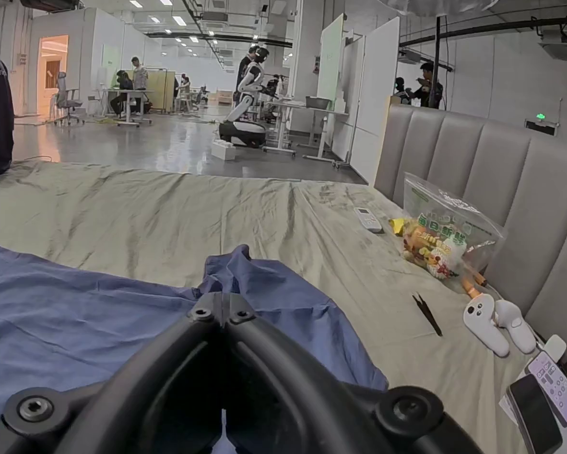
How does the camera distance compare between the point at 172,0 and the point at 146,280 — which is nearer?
the point at 146,280

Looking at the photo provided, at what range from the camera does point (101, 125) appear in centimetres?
427.5

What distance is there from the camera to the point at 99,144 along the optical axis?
10.060 feet

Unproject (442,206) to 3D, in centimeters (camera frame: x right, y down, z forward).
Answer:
(31.5, -2.7, 48.8)

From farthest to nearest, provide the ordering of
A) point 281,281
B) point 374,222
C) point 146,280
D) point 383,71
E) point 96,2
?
point 96,2 → point 383,71 → point 374,222 → point 281,281 → point 146,280

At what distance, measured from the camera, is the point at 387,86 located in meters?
2.364

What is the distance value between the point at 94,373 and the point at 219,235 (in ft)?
1.290

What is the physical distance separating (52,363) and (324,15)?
21.432ft

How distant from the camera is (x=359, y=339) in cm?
37.0

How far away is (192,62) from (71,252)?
6.965 m

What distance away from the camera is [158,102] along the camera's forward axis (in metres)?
5.636

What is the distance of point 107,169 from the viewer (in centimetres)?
83.2

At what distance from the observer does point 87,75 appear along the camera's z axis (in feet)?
14.958

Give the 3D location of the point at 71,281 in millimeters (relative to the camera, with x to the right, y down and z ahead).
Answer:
(-323, 102, 335)

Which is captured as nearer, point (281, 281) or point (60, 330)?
point (60, 330)

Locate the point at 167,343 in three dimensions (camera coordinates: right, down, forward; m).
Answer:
(-0.033, 0.036, 0.073)

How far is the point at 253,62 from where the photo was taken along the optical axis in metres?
3.464

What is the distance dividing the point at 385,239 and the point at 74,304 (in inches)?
27.31

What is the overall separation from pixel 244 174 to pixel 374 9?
5.743 metres

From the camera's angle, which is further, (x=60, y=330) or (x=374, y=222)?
(x=374, y=222)

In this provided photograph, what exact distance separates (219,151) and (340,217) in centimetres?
262.7

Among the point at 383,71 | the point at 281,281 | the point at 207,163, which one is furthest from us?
the point at 207,163

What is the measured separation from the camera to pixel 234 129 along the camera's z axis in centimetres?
373.6
